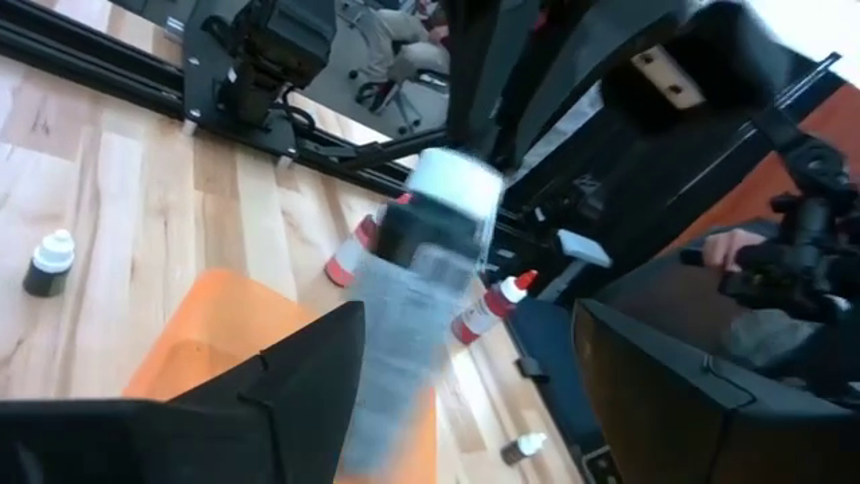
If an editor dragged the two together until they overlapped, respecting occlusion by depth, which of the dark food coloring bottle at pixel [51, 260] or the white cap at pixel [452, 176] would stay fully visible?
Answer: the white cap
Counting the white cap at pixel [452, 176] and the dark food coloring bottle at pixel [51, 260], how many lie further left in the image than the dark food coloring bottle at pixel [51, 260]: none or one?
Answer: none
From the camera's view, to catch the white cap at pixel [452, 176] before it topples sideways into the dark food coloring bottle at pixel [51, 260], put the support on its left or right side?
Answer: left
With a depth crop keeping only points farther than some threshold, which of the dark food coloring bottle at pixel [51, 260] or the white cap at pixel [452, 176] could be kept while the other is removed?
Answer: the dark food coloring bottle
